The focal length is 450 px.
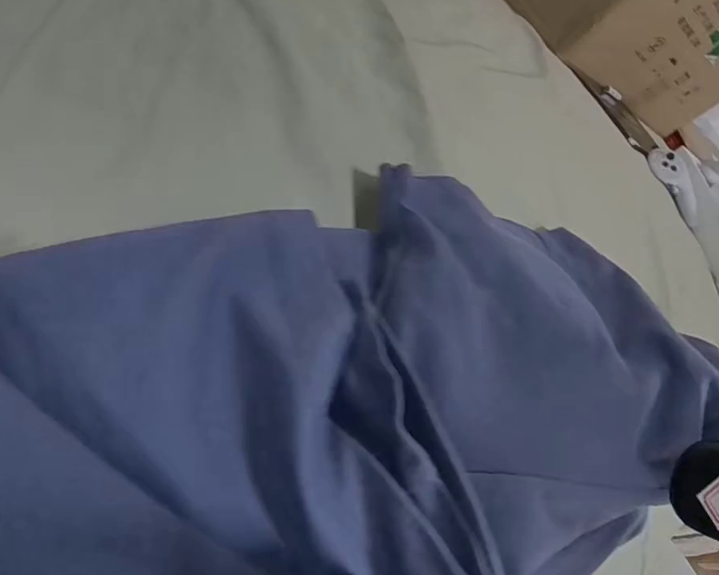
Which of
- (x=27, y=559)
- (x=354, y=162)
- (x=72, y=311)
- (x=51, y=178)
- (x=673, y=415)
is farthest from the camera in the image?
(x=354, y=162)

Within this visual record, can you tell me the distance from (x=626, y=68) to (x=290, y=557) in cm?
89.6

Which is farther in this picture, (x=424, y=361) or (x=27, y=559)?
(x=424, y=361)

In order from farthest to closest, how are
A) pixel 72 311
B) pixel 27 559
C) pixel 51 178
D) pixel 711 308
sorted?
pixel 711 308
pixel 51 178
pixel 72 311
pixel 27 559

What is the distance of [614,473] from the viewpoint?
5.95 inches

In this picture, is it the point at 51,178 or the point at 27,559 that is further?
the point at 51,178

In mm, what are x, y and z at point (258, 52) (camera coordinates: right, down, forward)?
(-53, -133, 232)

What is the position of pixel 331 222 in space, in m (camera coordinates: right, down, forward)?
(-0.012, -0.028, 0.191)

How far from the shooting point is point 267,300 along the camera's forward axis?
0.476 feet

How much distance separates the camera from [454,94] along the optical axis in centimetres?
31.9

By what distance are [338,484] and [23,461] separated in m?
0.09

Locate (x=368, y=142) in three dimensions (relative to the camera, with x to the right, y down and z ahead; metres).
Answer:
(0.005, -0.076, 0.232)

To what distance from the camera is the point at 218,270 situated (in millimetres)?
144

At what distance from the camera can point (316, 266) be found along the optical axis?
16.1cm

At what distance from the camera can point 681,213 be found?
0.61 meters

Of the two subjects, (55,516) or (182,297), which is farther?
(182,297)

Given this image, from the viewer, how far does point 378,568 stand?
112 mm

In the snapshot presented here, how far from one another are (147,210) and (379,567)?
14.3cm

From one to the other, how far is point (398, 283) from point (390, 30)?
26.0 centimetres

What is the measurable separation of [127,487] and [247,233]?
9.3 centimetres

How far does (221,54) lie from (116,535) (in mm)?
224

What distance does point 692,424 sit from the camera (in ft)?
0.51

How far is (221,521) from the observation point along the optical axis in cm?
11.0
